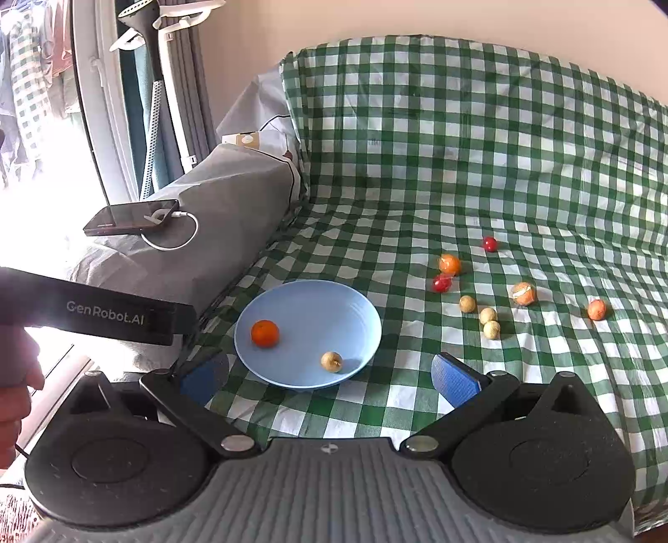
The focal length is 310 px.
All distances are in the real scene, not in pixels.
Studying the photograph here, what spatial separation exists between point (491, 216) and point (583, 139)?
1.048 ft

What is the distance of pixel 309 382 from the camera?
1.155 feet

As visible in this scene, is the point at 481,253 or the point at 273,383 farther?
the point at 481,253

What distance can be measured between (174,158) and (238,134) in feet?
1.080

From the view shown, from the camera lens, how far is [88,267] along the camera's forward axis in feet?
0.998

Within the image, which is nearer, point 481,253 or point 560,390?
point 560,390

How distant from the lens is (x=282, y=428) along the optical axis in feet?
1.033

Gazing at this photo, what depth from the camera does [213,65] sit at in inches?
33.21

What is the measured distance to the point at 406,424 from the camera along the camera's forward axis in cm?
30.8

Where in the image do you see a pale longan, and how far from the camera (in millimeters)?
[331,361], 358 millimeters

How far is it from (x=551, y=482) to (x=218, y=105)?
1.194 m

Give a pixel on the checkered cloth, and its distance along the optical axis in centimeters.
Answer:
(460, 168), 63.5 centimeters

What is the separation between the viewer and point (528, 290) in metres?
0.421

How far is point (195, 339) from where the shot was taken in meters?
0.404

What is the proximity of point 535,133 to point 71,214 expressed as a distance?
1429 mm

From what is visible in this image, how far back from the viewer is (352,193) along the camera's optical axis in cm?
72.7

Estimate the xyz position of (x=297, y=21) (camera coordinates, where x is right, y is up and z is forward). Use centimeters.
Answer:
(-10.0, 76.9, 68.9)

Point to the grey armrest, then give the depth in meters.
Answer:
[234,209], 0.485 meters

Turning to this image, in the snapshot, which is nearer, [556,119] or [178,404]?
[178,404]

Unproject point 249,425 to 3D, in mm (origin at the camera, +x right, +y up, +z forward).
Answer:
(-93, -164, 318)
